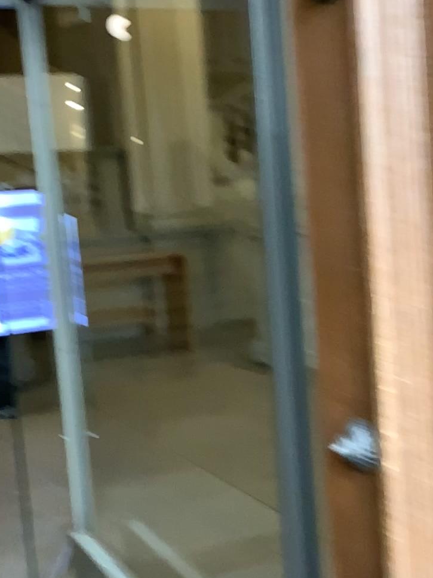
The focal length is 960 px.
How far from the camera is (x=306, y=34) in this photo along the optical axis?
110 cm

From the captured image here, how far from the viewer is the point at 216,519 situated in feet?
15.5

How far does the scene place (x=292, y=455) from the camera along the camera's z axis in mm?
1907

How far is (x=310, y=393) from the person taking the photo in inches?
65.9

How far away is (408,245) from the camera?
986mm

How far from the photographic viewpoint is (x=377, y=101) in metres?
0.98

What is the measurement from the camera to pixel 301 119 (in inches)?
45.8

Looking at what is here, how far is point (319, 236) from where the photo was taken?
1.11 meters

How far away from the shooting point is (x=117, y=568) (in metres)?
3.09
